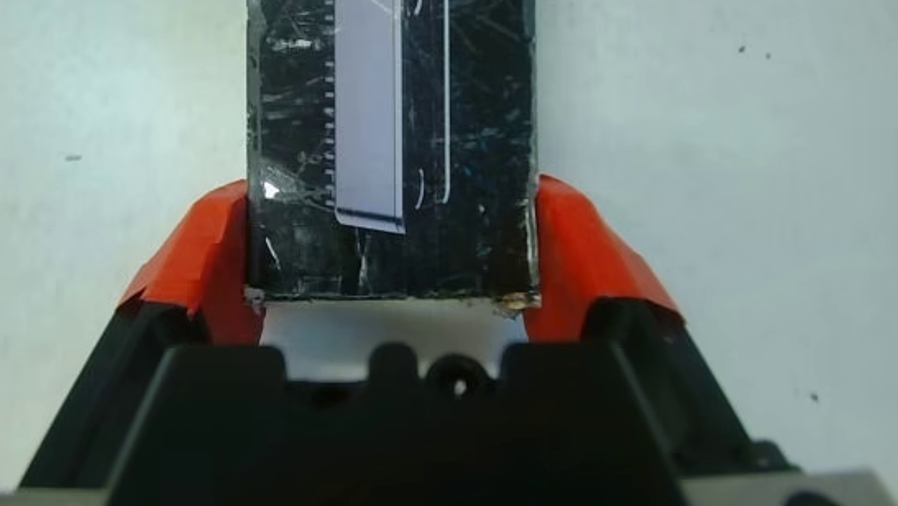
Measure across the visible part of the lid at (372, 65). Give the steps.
Real size ≈ 6.1 cm
Edges: (247, 66), (531, 64)
Apparent size = √((531 - 247)² + (66 - 64)²) = 284 px
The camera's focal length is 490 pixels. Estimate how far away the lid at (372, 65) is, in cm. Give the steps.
Distance = focal length × real size / apparent size = 490 × 6.1 / 284 = 10.5 cm
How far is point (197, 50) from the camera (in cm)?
15.5
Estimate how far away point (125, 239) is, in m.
0.140
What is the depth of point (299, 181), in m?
0.104
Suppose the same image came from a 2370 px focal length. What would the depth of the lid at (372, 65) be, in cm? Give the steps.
Distance = focal length × real size / apparent size = 2370 × 6.1 / 284 = 50.9 cm
